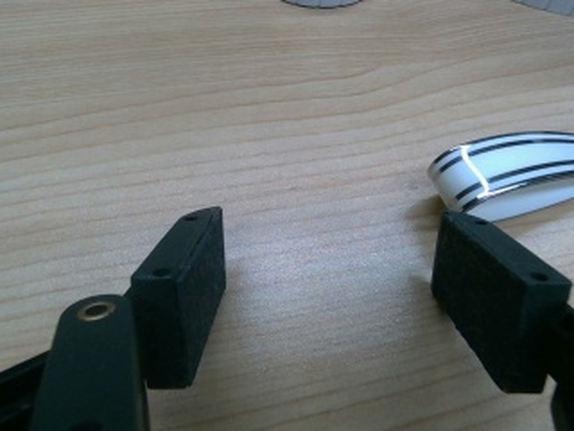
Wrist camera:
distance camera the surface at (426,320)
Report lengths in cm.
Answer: Approximately 10.3 cm.
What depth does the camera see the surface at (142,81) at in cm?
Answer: Approximately 14.9 cm.
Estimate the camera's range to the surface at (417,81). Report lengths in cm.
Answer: Approximately 14.8 cm.
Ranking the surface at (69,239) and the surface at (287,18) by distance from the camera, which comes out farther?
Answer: The surface at (287,18).
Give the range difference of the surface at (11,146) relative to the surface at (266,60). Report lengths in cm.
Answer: Approximately -2.1 cm.
